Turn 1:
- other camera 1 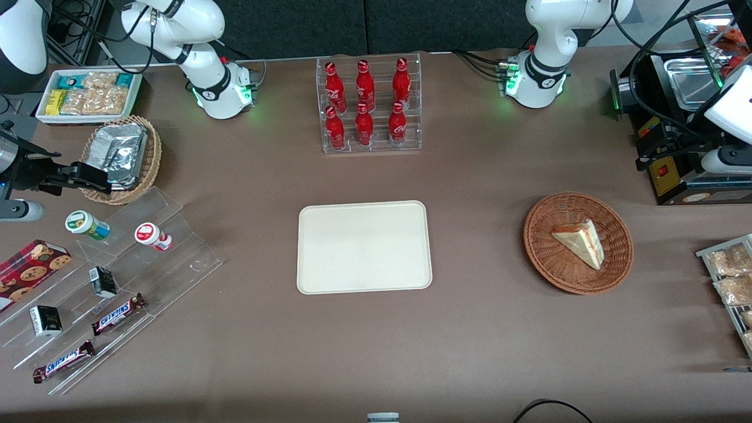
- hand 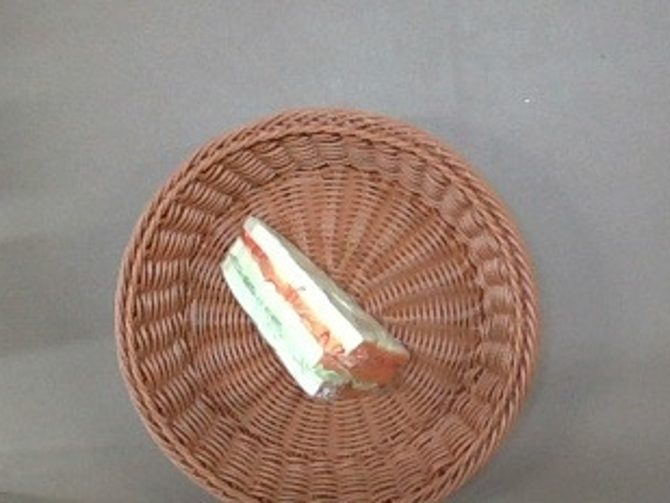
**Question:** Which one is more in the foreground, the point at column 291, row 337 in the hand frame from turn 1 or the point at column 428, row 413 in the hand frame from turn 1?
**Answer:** The point at column 291, row 337 in the hand frame from turn 1 is in front.

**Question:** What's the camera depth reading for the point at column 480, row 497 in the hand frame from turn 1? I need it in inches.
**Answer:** Approximately 24.9 inches.

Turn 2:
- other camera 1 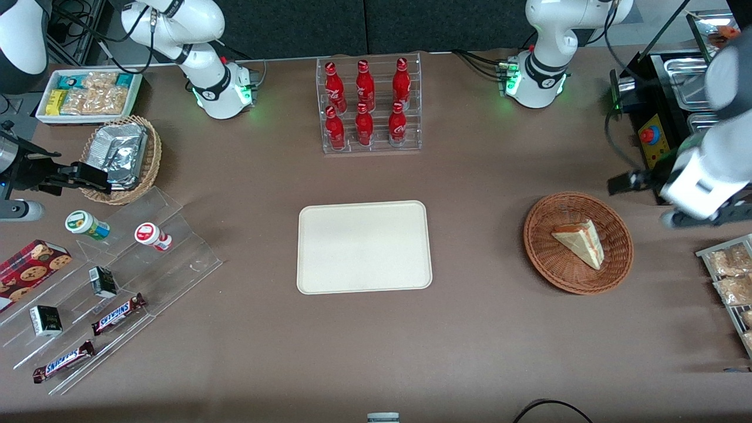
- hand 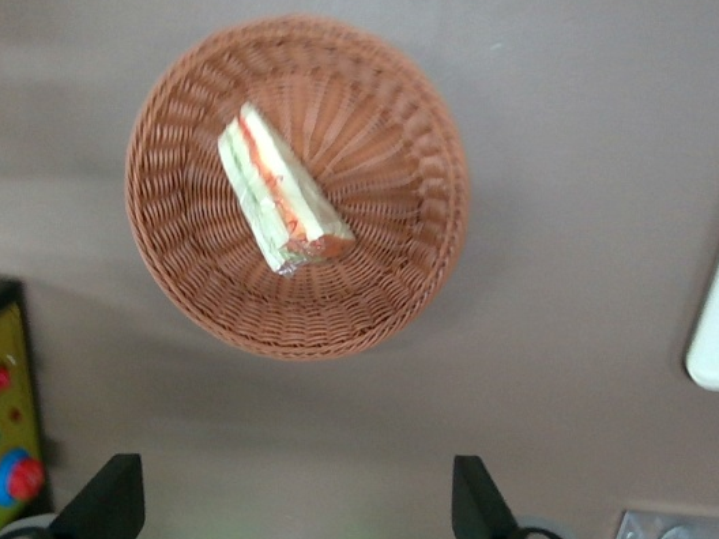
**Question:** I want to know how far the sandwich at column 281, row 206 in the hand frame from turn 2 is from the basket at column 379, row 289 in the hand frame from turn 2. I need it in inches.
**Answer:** Straight line: 6.1 inches.

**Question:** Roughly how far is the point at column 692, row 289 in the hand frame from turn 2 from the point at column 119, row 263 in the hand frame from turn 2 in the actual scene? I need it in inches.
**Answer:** It's about 22.6 inches.

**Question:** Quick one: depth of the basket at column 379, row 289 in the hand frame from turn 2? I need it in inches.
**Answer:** Maybe 20.2 inches.

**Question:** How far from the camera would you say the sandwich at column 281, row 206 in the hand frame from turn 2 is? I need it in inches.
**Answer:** Around 15.7 inches.

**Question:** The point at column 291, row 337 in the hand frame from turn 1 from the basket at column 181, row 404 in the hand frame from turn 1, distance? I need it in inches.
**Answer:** roughly 5.4 inches

